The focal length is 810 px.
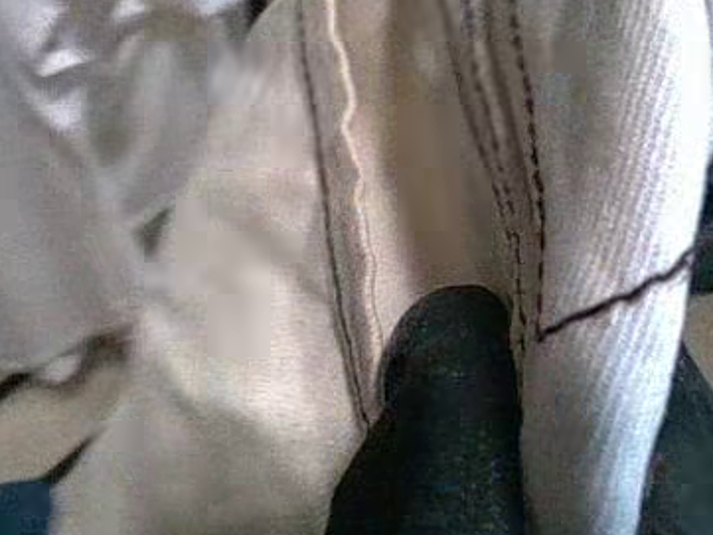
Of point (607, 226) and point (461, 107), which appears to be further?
point (461, 107)

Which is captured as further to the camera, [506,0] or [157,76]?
[157,76]

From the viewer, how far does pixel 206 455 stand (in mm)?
116

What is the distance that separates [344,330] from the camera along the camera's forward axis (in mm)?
110

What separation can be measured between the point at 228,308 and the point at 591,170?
7.6 cm

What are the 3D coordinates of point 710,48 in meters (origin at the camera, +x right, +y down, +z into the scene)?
(0.027, -0.017, 0.059)

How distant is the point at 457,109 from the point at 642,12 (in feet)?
0.145

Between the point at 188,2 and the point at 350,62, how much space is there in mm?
578

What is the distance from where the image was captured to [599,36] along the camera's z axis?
61mm

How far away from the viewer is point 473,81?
9.2 centimetres

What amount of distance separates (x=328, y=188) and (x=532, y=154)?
0.052m

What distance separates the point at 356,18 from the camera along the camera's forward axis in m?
0.126

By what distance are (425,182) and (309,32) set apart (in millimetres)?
40

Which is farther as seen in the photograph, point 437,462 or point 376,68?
point 376,68

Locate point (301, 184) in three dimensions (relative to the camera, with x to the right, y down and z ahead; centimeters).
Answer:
(-0.8, -1.3, 12.3)

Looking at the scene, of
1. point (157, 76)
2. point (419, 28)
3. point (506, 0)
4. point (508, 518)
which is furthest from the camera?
point (157, 76)

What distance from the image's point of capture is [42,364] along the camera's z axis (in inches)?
35.02

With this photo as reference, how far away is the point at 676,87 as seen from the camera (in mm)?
57

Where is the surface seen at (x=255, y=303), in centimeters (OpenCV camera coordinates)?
(-1.4, 0.5, 12.1)

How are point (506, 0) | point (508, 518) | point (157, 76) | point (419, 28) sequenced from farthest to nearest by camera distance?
point (157, 76) → point (419, 28) → point (506, 0) → point (508, 518)

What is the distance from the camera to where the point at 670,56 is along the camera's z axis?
58 millimetres

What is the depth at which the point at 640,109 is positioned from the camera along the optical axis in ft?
0.190

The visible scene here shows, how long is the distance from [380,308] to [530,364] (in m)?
0.046
